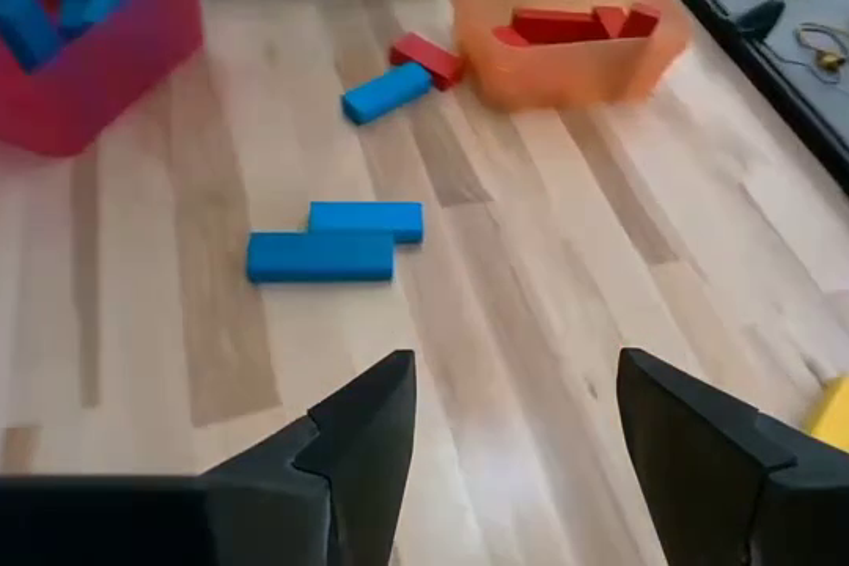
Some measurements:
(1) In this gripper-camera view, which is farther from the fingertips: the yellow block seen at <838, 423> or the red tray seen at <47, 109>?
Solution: the red tray
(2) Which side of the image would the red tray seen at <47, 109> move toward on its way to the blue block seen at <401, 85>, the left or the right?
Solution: right
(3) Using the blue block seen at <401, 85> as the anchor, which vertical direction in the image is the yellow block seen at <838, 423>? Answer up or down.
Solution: down
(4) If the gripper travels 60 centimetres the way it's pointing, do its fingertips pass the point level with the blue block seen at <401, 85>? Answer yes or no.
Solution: yes
